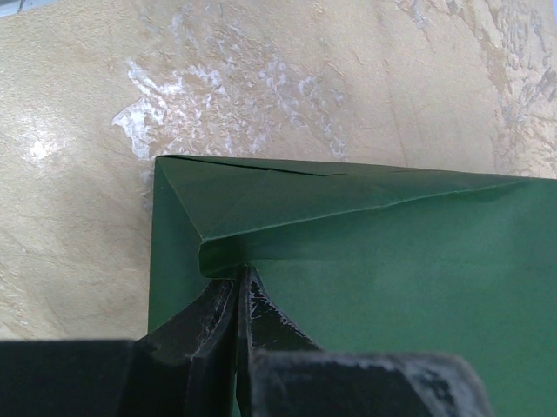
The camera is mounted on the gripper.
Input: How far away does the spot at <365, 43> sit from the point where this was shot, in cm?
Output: 21.9 centimeters
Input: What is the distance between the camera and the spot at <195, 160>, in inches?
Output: 7.0 inches
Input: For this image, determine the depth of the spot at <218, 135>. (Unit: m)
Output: 0.183 meters
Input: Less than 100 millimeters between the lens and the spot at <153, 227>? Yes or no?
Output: no
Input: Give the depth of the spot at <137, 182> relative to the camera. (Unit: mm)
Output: 167 millimeters
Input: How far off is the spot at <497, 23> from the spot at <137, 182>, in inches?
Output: 10.5 inches
